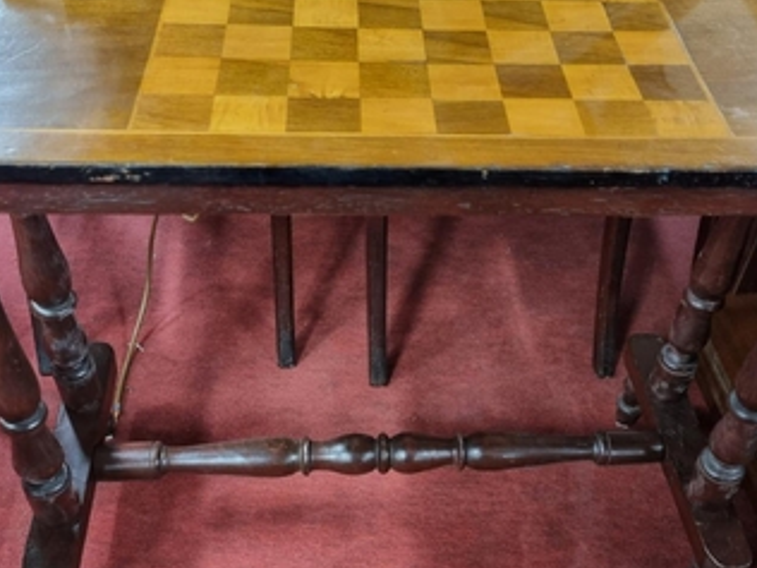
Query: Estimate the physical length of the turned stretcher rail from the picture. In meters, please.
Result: 0.59 metres
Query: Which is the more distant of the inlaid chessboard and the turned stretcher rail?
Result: The turned stretcher rail
